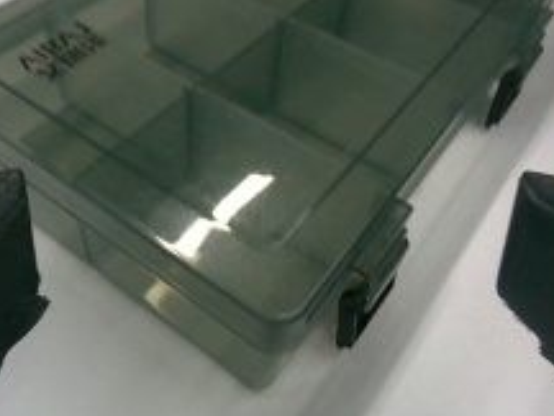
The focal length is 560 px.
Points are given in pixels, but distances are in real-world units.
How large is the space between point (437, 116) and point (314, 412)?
0.09 meters

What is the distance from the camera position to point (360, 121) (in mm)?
194

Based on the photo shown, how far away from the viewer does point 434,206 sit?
0.20m

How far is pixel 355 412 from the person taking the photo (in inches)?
5.87

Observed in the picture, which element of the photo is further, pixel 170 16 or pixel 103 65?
pixel 170 16

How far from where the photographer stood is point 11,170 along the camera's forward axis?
9.0 centimetres

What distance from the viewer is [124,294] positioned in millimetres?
164

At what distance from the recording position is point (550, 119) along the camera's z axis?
237mm

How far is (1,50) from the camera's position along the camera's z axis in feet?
0.54

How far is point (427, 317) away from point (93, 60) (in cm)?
12.7

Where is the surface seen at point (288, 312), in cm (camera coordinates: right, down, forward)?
(0.2, 2.2, 11.6)

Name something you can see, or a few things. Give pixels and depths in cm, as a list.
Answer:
- latch (368,286): 13.8 cm
- box (239,78): 18.4 cm

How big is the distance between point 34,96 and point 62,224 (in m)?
0.04

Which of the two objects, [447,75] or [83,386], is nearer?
[83,386]

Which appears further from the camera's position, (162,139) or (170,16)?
(170,16)

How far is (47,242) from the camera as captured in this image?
0.17 m

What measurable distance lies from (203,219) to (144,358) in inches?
1.95

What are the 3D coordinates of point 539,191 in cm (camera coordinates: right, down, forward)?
(4.0, -0.3, 8.9)
